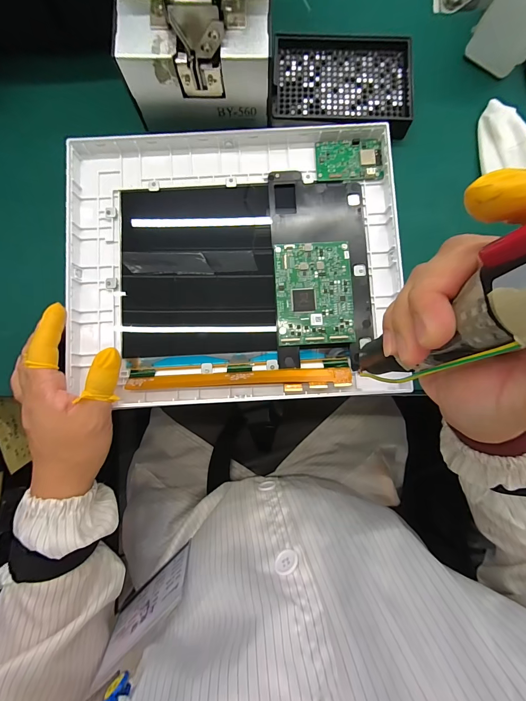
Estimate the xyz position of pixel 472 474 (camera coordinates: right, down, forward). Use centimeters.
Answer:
(14.0, 8.3, 20.7)

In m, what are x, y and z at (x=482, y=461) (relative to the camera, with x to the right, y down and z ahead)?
(0.138, 0.069, 0.194)

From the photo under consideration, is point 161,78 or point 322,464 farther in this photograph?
point 322,464

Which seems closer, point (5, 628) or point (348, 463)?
point (5, 628)

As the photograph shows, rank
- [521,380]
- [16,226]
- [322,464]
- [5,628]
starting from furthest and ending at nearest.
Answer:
1. [16,226]
2. [322,464]
3. [5,628]
4. [521,380]

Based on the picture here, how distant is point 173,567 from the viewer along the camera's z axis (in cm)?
28.9

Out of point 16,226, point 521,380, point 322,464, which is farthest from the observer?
point 16,226

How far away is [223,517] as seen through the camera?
1.017ft

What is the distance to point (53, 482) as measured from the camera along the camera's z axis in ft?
0.797

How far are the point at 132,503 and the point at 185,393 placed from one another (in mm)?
271

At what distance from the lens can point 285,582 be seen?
0.226m

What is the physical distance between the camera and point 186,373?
0.924 ft

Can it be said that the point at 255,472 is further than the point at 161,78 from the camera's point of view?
Yes

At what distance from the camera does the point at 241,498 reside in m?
0.326

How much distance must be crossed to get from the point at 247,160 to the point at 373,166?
12.2 centimetres

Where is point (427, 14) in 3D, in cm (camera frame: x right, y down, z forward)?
(18.0, -36.8, 33.8)

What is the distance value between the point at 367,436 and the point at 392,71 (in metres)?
0.431

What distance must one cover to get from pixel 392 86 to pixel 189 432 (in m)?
0.482

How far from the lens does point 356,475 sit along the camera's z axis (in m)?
0.424

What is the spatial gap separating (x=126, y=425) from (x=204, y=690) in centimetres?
61.2

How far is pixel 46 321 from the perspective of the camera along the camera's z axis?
10.20 inches

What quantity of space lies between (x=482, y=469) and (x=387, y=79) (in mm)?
369

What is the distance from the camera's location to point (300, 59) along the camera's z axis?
1.028 ft
